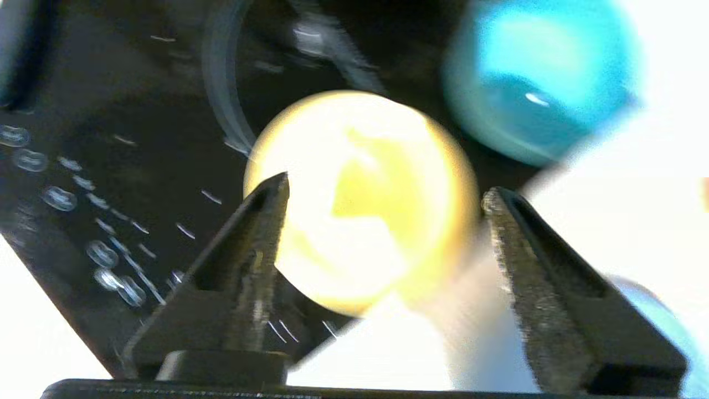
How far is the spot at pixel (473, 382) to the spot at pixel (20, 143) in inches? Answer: 14.3 in
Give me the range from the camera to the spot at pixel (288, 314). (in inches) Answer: Roughly 10.4 in.
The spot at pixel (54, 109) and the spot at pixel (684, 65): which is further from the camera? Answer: The spot at pixel (684, 65), by depth.
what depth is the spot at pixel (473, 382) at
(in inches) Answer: Somewhere near 10.3 in.
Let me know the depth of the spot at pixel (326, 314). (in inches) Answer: Around 10.5 in.
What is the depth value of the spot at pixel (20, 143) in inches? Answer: Looks like 9.7 in.
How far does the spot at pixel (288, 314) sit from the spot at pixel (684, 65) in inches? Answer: Best guess: 14.7 in.
